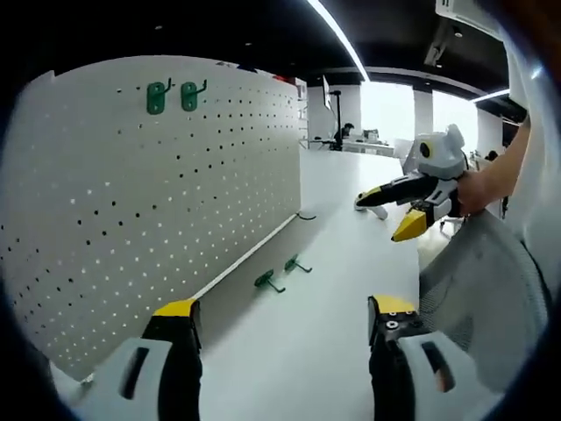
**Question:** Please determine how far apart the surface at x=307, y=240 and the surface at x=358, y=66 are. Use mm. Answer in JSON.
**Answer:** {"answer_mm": 4475}

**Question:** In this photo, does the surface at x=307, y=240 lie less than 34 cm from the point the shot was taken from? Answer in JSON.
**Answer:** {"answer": false}

